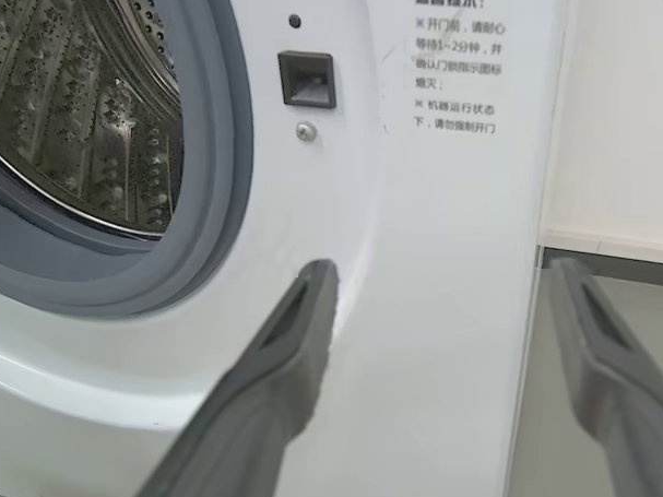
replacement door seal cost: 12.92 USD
Q1. Quick one: depth of the steel drum at (44, 56) (cm)? Use a full sentence.
A1. The steel drum at (44, 56) has a depth from the camera of 66.2 centimeters.

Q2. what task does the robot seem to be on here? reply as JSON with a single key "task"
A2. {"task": "working at an open front-load washing machine"}

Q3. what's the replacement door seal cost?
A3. 12.92 USD

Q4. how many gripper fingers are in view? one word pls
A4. Two

Q5. More than 21 centimeters between the camera and the washing machine at (68, 383)? (Y/N)
A5. Y

Q6. Say the depth of the spot at pixel (323, 247). Measure in cm. Use a full sentence.
A6. Looking through the camera, the spot at pixel (323, 247) is about 27.0 centimeters away.

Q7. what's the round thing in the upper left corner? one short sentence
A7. It's the open drum of a washing machine with a grey rubber seal around it.

